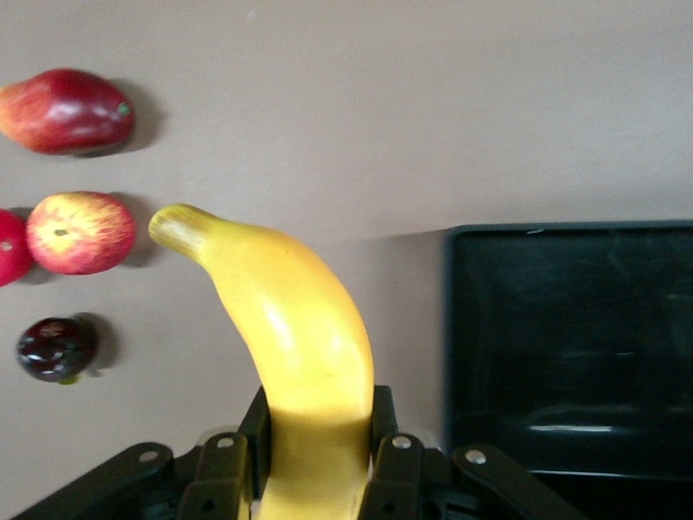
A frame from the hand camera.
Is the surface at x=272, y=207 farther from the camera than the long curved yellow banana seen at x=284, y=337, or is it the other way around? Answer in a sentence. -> Between the surface at x=272, y=207 and the long curved yellow banana seen at x=284, y=337, the greater distance from the camera belongs to the surface at x=272, y=207.
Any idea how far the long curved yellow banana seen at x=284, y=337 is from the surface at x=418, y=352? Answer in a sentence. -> Going straight from the long curved yellow banana seen at x=284, y=337 to the surface at x=418, y=352 covers 259 millimeters.
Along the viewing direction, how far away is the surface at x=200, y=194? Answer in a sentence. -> The distance from the camera to the surface at x=200, y=194 is 376 millimeters.
